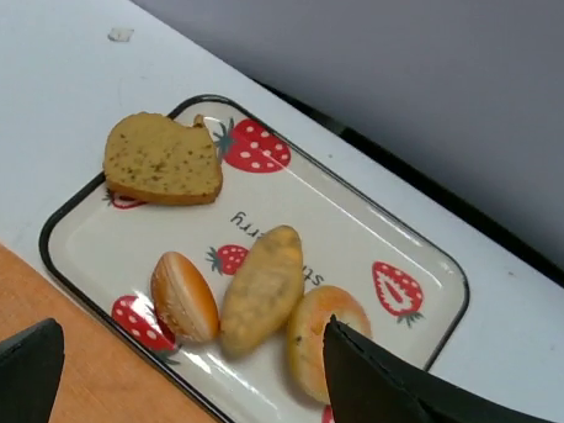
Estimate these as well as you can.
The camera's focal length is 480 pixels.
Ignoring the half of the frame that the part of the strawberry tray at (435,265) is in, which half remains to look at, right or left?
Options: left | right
left
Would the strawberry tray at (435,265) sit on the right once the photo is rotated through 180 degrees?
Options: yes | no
no
